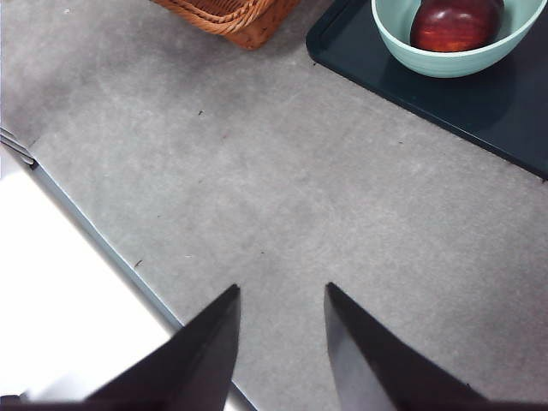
**Please report the distance between the lens and the surface at (503, 186).**
28.0 cm.

**Please report the distance between the lens and the surface at (196, 81).**
40.5 cm.

**Please report the distance between the lens and the plum near (456, 24).**
27.9 cm.

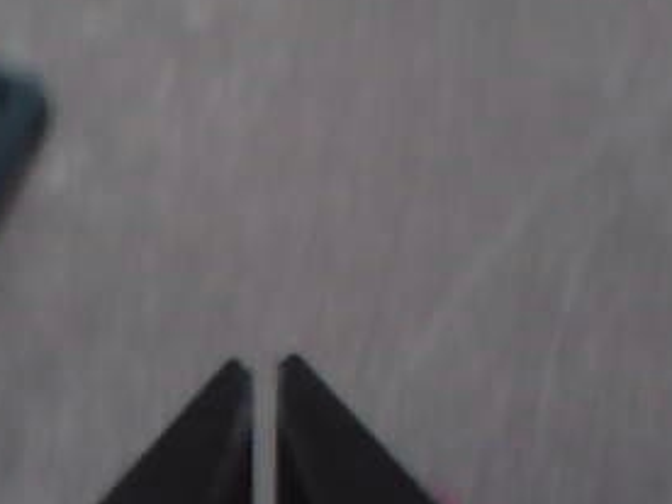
**Please report the distance between the lens and the surface at (52, 188).**
34.5 cm.

**Please report the distance between the lens and the surface at (390, 103).**
41.6 cm.

**Please report the distance between the lens and the surface at (583, 422).**
29.9 cm.

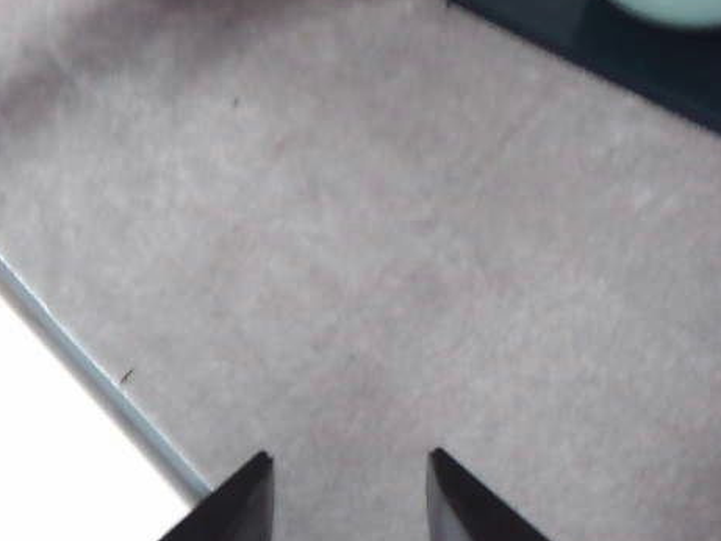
**Please report the distance between the lens and the surface at (236, 382).**
32.4 cm.

**Please report the distance between the lens and the surface at (713, 468).**
25.2 cm.

**Please report the distance between the lens and the surface at (78, 177).**
40.6 cm.

